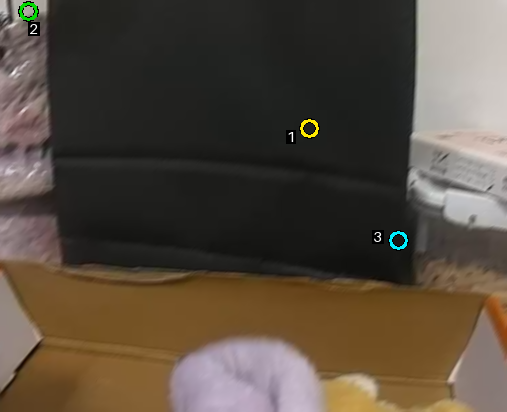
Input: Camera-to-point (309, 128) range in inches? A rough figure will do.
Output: 11 inches
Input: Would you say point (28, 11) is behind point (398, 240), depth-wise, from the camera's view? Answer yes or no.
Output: yes
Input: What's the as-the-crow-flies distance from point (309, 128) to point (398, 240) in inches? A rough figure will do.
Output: 3 inches
